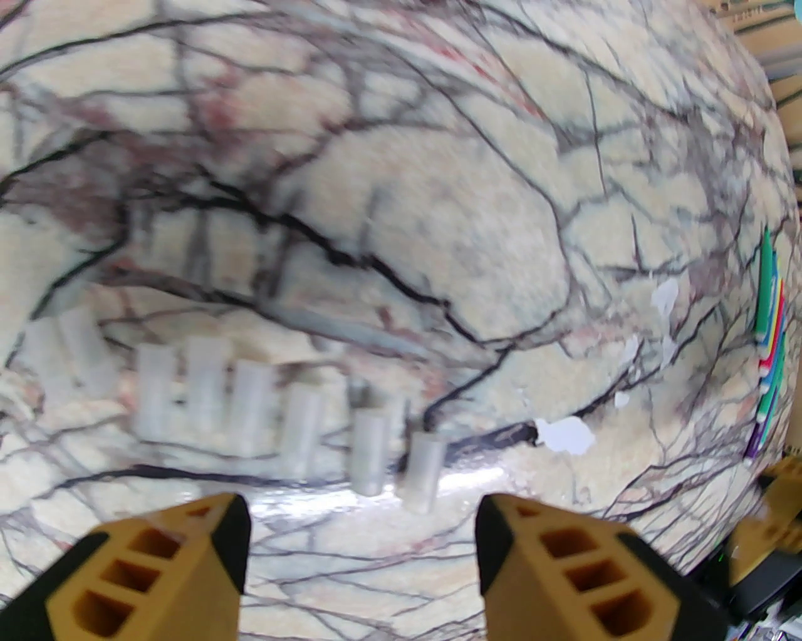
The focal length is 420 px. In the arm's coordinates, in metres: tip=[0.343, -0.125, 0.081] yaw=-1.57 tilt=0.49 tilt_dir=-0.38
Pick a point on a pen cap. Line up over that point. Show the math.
Pen cap: pixel (427, 451)
Going straight down, the gripper lands at: (306, 418)
Gap right in the image ≈ 0.053 m
Gap up in the image ≈ -0.020 m
Image right, in the arm's axes = (cos(yaw), sin(yaw)) = (cos(-1.57), sin(-1.57)) = (0.001, -1.000)
Image up, in the arm's axes = (-sin(yaw), cos(yaw)) = (1.000, 0.001)
Move = gap right × image right + gap up × image up = 0.053 × (0.001, -1.000) + (-0.020) × (1.000, 0.001) = (-0.020, -0.053) m
Goal = tip + move = (0.343, -0.125) + (-0.020, -0.053) = (0.323, -0.178) m
Length of the move = √((-0.020)² + (-0.053)²) = 0.057 m
Already lined up (within 0.02 m)? 0.057 ≥ 0.02, so no
